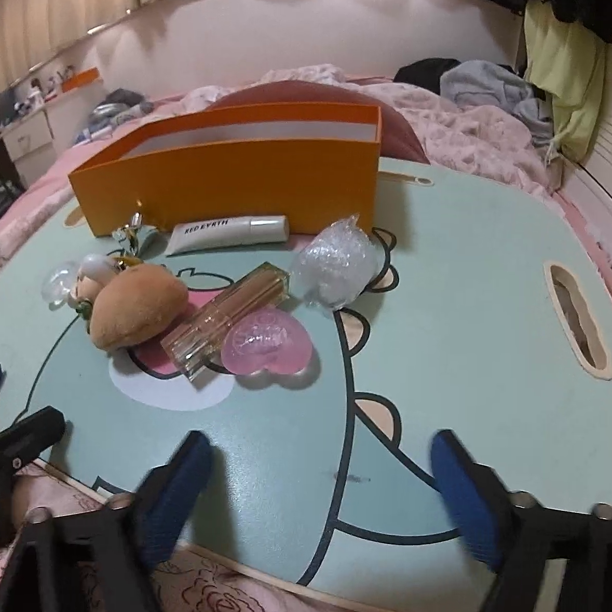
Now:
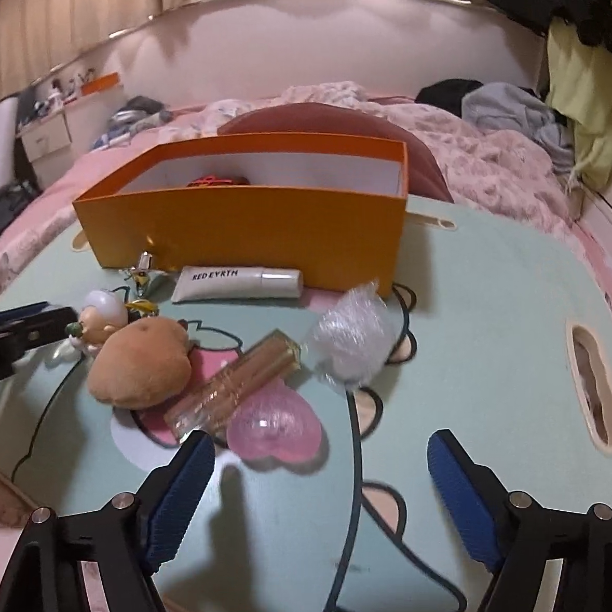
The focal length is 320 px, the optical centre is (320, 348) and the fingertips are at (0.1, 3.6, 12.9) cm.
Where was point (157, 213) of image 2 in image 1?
[147, 176]
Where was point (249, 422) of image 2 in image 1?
[242, 339]
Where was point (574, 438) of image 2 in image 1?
[560, 363]
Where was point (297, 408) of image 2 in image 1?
[288, 327]
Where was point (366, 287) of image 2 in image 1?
[347, 220]
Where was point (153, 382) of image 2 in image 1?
[147, 318]
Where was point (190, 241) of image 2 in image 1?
[180, 200]
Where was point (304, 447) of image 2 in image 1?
[296, 362]
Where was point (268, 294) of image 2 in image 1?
[257, 240]
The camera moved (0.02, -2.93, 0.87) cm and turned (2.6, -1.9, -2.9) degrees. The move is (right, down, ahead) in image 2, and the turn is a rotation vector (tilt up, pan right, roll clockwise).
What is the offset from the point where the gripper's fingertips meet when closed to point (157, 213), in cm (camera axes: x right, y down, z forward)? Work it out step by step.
In image 1: (147, 176)
Lens distortion: too large to triangulate
Estimated depth: about 16.9 cm
Right of the camera: about -10.2 cm
Down from the camera: about -8.5 cm
From the fingertips = (right, down, depth) - fingertips = (-10.2, -8.5, 16.9) - (0.1, 3.6, 12.9) = (-10.3, -12.1, 4.0) cm
Between the fingers? no
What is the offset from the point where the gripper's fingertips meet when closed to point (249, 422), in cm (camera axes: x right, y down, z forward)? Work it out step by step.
In image 1: (242, 339)
Lens distortion: small
With the camera's turn undone = (242, 339) rotated by (-2.6, 1.9, 2.9) degrees = (253, 350)
Shift in y = 350 - 422 = -72 px
Pixels from centre = 350 - 348 = 2 px
Depth = (focal length * move down - pixels from centre * move ahead) / shift = (320 * (-2.93) - 2 * 0.87) / (-72) = (-937.6 - 1.74) / (-72) = -939.34 / (-72) = 13.0 cm
Right of the camera: about -3.0 cm
Down from the camera: about 3.2 cm
From the fingertips = (right, down, depth) - fingertips = (-3.0, 3.2, 13.0) - (0.1, 3.6, 12.9) = (-3.1, -0.4, 0.1) cm
Between the fingers? maybe
